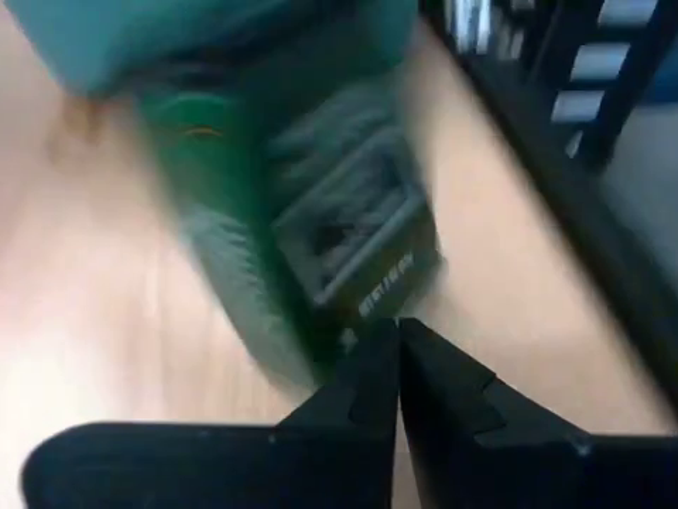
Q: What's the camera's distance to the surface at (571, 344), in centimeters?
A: ~13.8 cm.
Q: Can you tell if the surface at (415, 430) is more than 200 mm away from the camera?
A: No.
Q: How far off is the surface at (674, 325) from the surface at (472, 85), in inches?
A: ~6.1 in.
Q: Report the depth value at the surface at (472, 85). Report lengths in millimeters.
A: ~238 mm.
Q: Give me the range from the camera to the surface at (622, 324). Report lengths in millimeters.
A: ~142 mm.
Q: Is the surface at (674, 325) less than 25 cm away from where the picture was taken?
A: Yes.
